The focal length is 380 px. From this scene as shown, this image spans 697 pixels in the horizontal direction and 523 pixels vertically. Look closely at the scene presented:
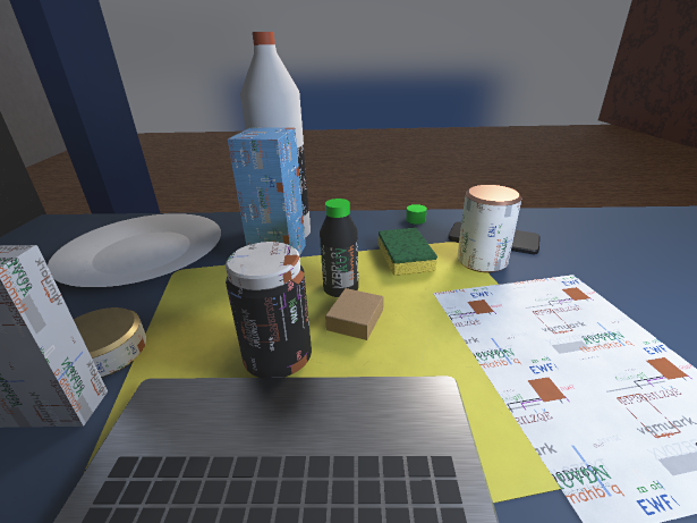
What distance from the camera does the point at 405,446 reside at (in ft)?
1.009

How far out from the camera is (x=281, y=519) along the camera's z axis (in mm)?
263

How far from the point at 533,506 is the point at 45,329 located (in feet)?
1.301

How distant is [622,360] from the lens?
397 millimetres

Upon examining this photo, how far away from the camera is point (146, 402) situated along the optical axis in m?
0.353

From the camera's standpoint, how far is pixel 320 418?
33.3 centimetres

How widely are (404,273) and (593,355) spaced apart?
0.246 metres

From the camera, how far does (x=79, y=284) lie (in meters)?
0.523

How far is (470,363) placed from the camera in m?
0.399

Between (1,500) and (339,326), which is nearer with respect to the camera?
(1,500)

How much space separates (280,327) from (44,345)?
0.185 m

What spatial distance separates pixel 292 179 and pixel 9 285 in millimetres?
347

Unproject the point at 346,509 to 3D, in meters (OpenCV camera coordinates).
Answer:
(-0.001, 0.172, 0.266)

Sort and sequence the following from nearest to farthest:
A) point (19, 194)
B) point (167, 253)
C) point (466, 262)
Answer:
point (466, 262)
point (167, 253)
point (19, 194)

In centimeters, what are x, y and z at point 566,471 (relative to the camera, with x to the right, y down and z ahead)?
(17.0, 16.4, 29.8)

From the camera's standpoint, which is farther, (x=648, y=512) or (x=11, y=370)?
(x=11, y=370)

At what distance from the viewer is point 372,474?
28.7 centimetres
